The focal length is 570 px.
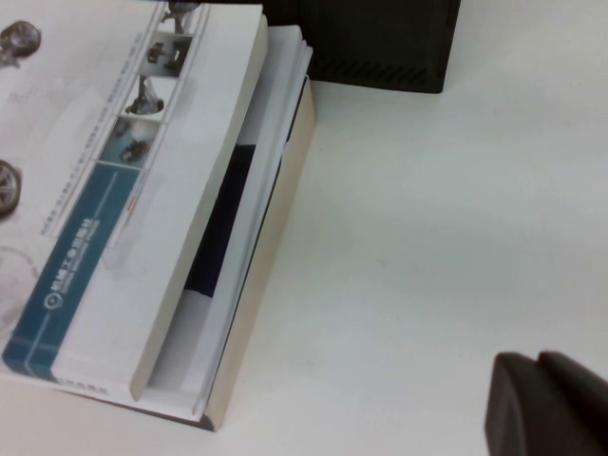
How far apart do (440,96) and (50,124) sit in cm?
22.2

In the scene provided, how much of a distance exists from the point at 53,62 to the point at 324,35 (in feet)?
0.48

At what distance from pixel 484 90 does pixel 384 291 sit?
0.15 meters

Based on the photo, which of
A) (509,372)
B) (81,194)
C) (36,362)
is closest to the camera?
(509,372)

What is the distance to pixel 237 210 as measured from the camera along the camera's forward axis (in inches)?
10.96

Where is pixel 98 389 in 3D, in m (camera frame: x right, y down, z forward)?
(-0.077, 0.056, 0.220)

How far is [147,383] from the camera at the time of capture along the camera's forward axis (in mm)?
242

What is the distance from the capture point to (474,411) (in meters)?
0.28

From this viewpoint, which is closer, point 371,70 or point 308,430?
point 308,430

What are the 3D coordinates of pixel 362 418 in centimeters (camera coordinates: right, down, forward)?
(2.9, 8.5, 27.7)

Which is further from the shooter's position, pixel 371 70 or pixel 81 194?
pixel 371 70

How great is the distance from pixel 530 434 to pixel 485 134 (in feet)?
0.93

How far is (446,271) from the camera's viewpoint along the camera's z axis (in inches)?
12.06

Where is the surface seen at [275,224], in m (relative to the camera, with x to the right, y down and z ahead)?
(-0.014, -0.008, 0.307)

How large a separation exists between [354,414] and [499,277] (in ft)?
0.34

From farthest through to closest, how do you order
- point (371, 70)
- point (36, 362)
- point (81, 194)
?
point (371, 70) > point (81, 194) > point (36, 362)

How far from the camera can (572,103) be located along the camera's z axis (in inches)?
13.68

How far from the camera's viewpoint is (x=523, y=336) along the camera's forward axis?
0.29 m

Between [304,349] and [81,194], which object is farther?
[304,349]

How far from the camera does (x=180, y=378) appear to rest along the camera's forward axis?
9.59 inches

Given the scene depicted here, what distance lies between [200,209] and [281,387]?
3.92 inches

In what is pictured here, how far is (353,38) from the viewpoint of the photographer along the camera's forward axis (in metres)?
0.33

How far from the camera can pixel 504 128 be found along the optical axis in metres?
0.34
